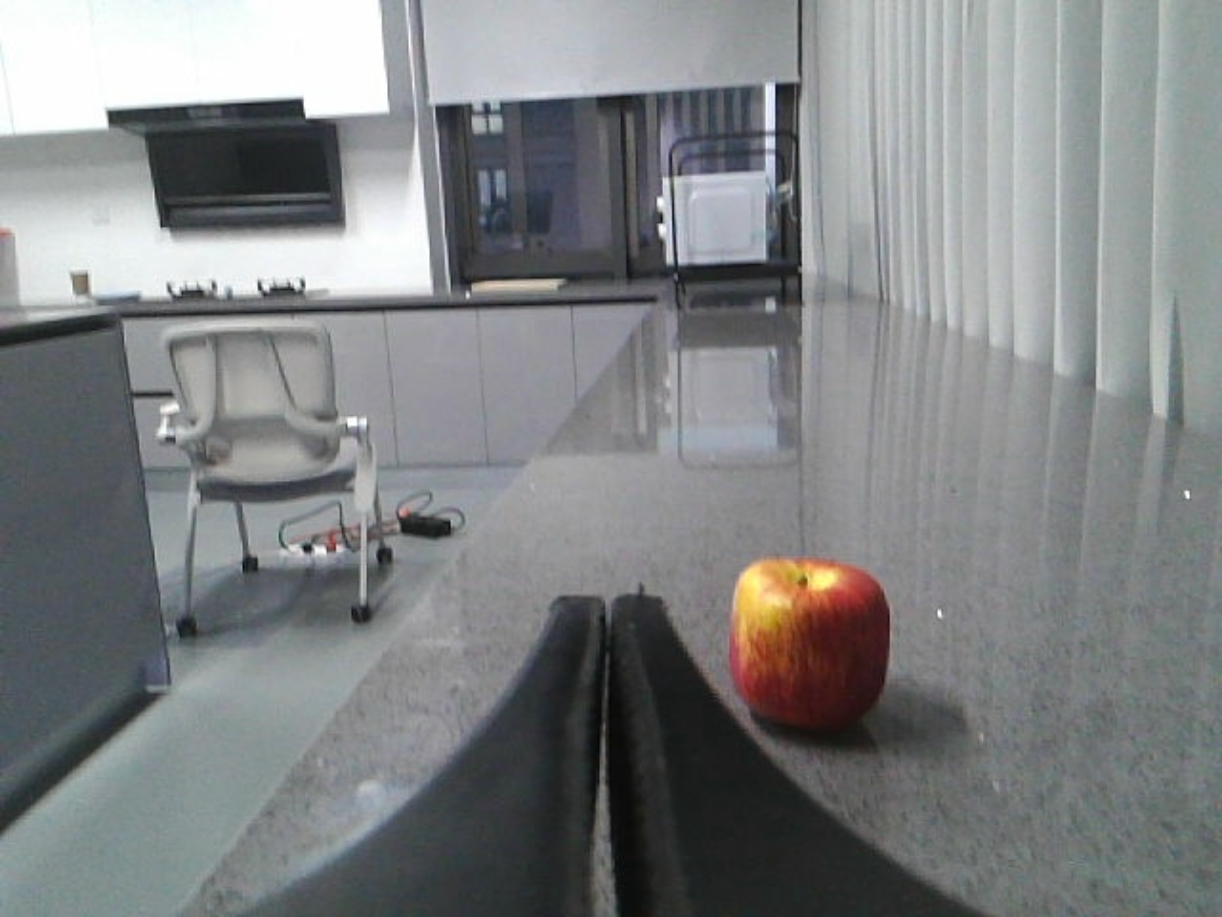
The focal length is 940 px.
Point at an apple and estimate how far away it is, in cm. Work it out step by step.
Pixel: (812, 644)
Edges: (803, 730), (815, 559)
Apparent size = √((815 - 803)² + (730 - 559)²) = 171 px
Physical size ≈ 7.4 cm
Distance = focal length · physical size / apparent size = 940 · 7.4 / 171 = 40.7 cm
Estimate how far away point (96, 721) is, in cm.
211.1
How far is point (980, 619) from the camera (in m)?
0.513
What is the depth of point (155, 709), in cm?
227.0
